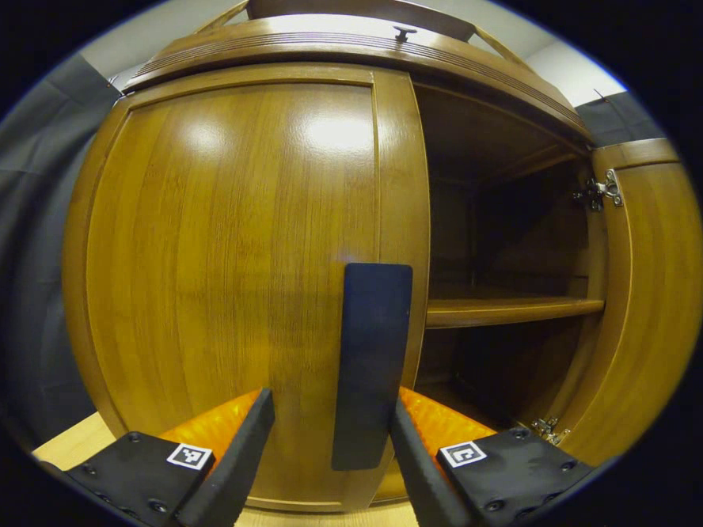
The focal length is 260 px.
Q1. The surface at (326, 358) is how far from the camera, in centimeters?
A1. Along the camera's viewing axis, the surface at (326, 358) is 13.8 cm out.

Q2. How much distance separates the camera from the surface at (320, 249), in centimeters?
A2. Relative to the camera, the surface at (320, 249) sits at a depth of 13.8 cm.

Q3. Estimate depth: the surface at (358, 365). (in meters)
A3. The surface at (358, 365) is at a depth of 0.112 m.

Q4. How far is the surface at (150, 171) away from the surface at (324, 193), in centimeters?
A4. The surface at (150, 171) and the surface at (324, 193) sit about 12.1 cm from each other.

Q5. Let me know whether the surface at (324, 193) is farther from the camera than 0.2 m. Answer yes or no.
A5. No.

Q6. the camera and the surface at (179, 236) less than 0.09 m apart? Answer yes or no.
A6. No.

